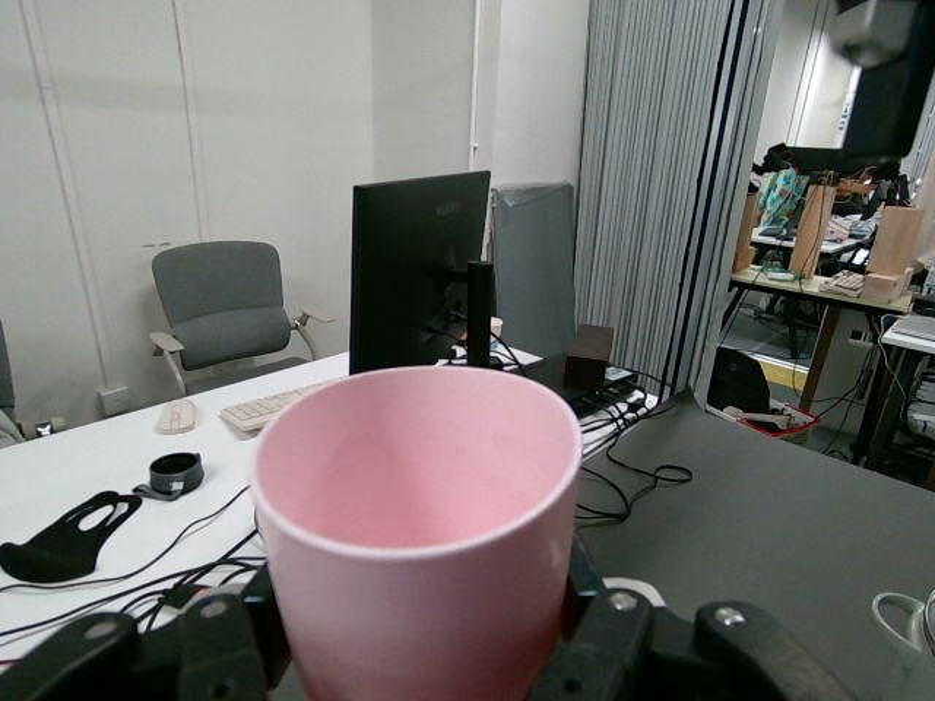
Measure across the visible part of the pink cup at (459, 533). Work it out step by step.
Actual size: about 5.7 cm
Endpoints: (262, 533), (571, 533)
Size in the image = 571 - 262 = 309 px
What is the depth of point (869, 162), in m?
2.27
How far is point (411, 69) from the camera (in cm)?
231.7
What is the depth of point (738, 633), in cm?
9.9
